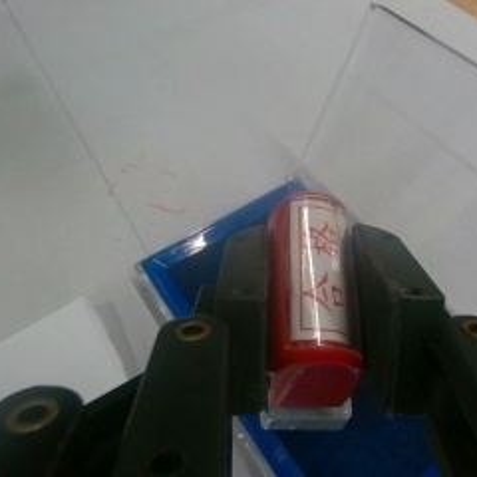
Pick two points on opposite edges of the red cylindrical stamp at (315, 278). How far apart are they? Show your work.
Real size ≈ 4.7 cm
Opposite edges: (315, 193), (315, 406)
Size in the image = 406 - 193 = 213 px
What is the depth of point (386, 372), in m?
0.077
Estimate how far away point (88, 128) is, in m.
0.250
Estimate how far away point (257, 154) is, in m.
0.240
